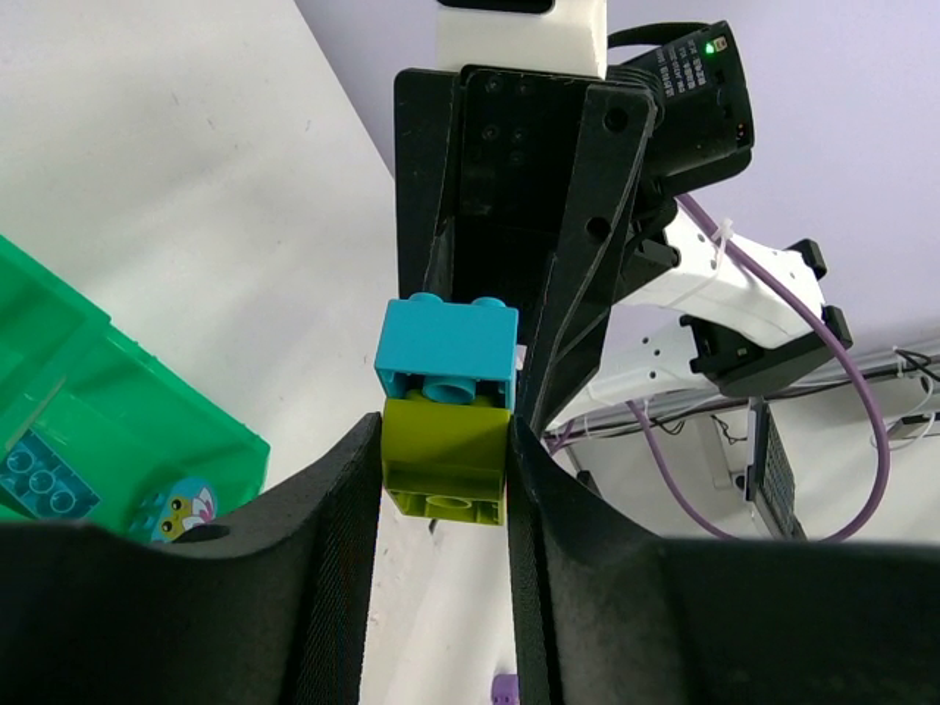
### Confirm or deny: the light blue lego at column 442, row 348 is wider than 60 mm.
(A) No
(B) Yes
(A) No

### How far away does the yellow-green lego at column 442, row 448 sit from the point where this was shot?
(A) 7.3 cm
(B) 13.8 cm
(B) 13.8 cm

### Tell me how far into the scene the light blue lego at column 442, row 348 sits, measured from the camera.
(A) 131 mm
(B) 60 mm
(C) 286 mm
(A) 131 mm

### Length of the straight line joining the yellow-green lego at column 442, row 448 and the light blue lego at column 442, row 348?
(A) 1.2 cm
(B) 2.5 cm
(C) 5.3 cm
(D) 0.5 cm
(B) 2.5 cm

